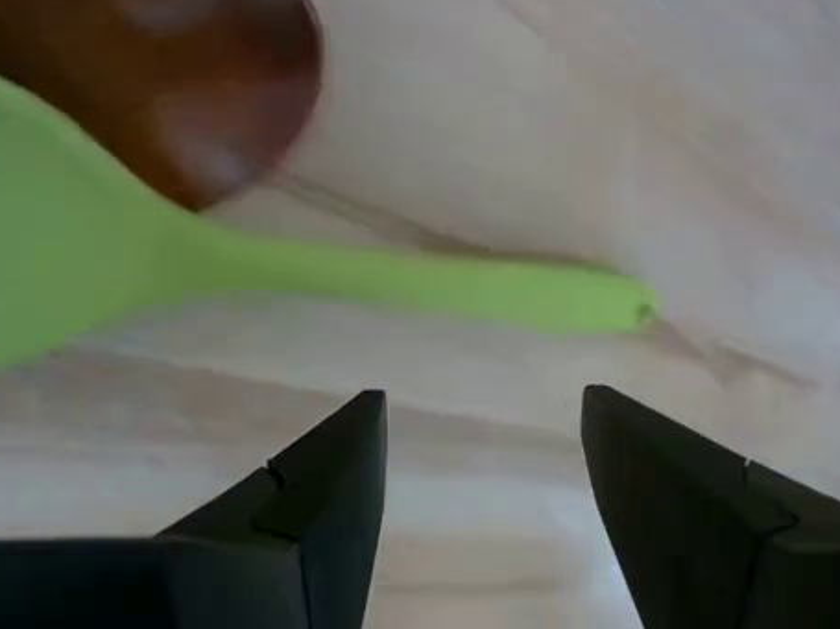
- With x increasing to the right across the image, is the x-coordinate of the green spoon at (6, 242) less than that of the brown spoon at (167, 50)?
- Yes
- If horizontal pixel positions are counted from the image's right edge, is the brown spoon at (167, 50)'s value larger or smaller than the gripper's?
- Larger
